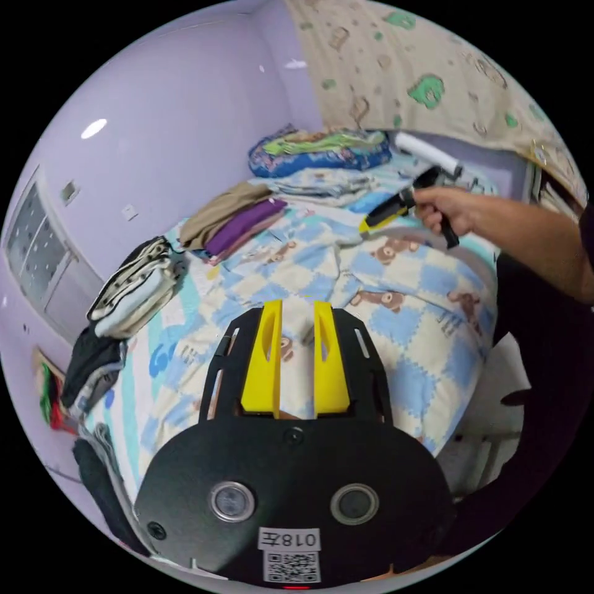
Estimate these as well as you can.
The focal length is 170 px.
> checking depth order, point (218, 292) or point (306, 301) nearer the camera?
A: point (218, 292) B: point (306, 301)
B
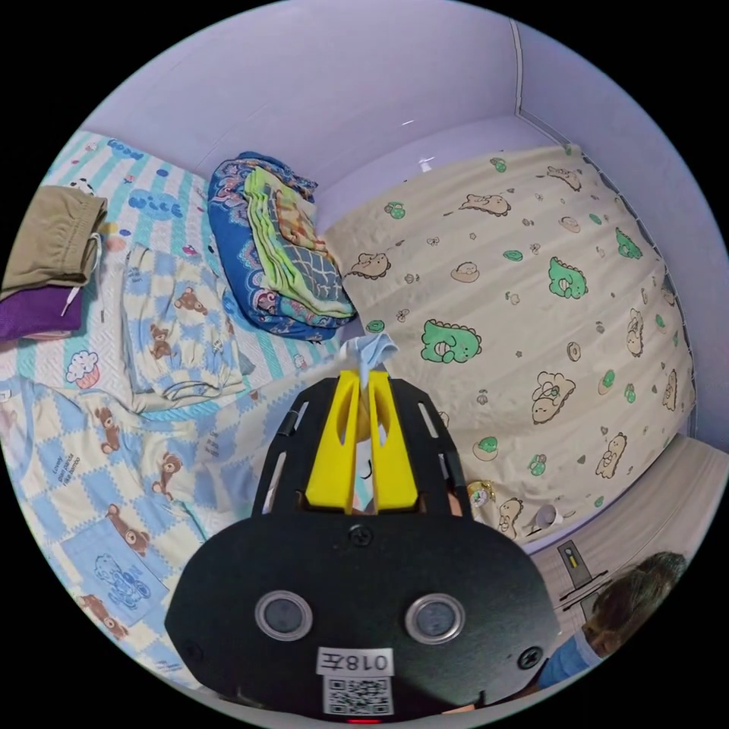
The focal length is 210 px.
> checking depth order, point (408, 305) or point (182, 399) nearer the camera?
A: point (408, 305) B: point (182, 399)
B
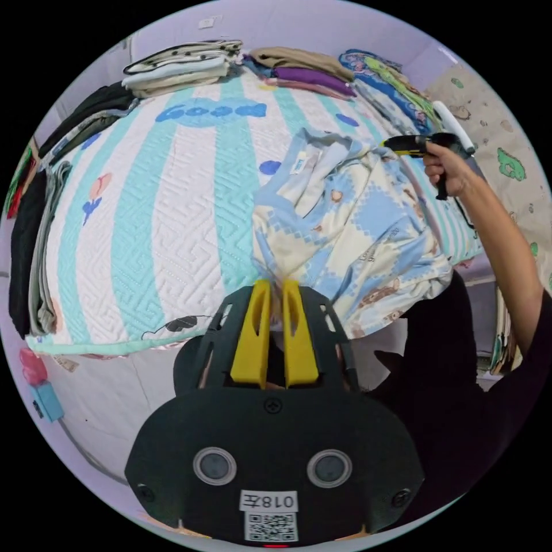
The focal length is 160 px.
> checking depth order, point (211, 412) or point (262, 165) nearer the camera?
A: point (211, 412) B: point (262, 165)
A
